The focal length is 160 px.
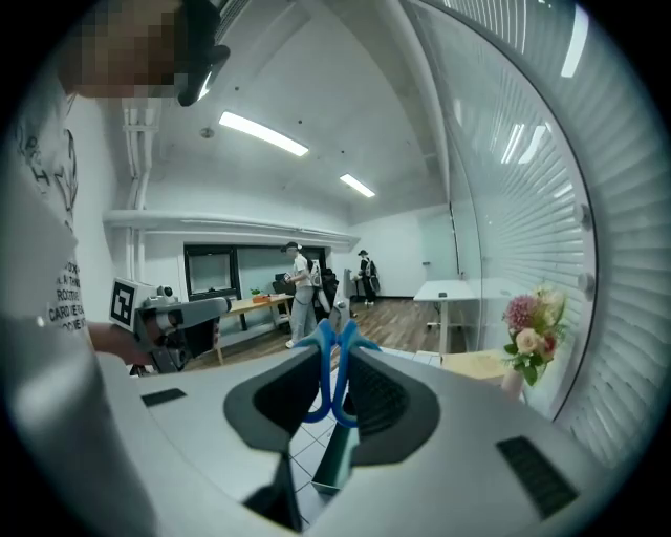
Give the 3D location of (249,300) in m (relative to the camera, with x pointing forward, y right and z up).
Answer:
(2.618, -1.590, -0.530)

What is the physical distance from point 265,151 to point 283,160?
447mm

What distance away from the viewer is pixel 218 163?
2.222 metres

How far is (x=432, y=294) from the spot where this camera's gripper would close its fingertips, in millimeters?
1888

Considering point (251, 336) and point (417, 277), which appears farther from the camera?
point (417, 277)

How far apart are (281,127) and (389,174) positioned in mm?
2883

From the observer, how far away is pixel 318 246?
4.772 meters

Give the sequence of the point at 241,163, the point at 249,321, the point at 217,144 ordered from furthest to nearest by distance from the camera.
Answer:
1. the point at 249,321
2. the point at 241,163
3. the point at 217,144

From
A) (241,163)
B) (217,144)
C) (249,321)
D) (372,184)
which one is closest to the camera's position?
(217,144)

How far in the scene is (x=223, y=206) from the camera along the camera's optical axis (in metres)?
2.446

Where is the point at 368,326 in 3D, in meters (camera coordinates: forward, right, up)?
(2.978, 0.609, -1.090)

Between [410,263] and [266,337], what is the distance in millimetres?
4038

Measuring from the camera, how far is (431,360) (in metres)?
0.529

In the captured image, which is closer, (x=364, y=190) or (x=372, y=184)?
(x=364, y=190)

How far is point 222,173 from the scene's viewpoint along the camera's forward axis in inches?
91.46

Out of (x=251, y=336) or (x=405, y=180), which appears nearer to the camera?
(x=251, y=336)

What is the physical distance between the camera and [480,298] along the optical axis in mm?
1011

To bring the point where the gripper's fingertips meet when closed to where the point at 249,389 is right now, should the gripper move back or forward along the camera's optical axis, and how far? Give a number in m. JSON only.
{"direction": "back", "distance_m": 0.050}

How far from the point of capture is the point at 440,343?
1498mm

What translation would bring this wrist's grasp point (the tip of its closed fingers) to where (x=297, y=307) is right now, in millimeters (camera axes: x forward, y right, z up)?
(2233, -603, -507)

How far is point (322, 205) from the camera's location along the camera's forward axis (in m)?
4.376

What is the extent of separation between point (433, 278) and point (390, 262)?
1.314 meters

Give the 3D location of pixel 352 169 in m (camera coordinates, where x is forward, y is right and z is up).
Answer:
(3.438, 0.372, 2.456)

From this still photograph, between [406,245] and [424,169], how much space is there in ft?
7.028

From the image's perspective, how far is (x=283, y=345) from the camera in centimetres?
241.1

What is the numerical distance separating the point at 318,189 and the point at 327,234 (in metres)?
1.333

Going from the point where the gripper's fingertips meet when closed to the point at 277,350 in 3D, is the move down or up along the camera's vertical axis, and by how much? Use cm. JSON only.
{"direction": "down", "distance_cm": 120.4}
